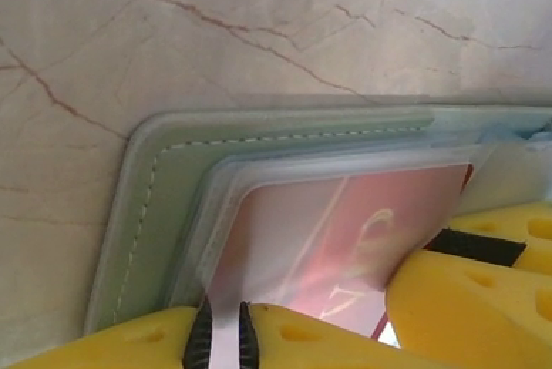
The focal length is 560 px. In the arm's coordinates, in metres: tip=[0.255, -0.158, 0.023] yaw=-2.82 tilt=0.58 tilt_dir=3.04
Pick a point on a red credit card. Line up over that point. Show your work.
Red credit card: pixel (339, 232)
Spot straight below the gripper: (214, 321)
Gap right in the picture: about 0.025 m
Gap up in the picture: about 0.009 m
Picture right, in the arm's axes = (cos(yaw), sin(yaw)) = (cos(-2.82), sin(-2.82)) = (-0.949, -0.316)
Picture up, in the arm's axes = (-sin(yaw), cos(yaw)) = (0.316, -0.949)
Move = gap right * picture right + gap up * picture up = 0.025 * (-0.949, -0.316) + 0.009 * (0.316, -0.949) = (-0.021, -0.016) m
Target = tip + move = (0.255, -0.158) + (-0.021, -0.016) = (0.234, -0.174) m
Length of the move = sqrt((-0.021)^2 + (-0.016)^2) = 0.026 m
Already lined up (within 0.02 m)? 0.026 >= 0.02, so no
